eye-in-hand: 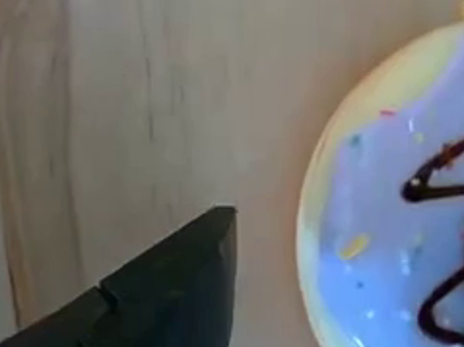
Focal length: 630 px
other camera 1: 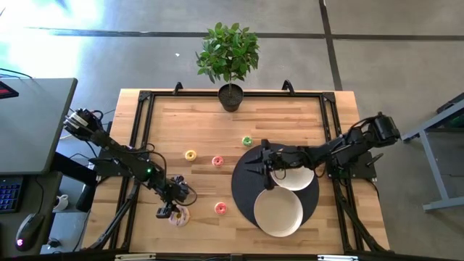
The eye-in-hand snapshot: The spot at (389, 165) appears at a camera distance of 9.9 cm.
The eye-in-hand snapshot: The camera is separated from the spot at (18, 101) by 11.5 cm.
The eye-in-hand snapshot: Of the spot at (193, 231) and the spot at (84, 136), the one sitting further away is the spot at (84, 136).
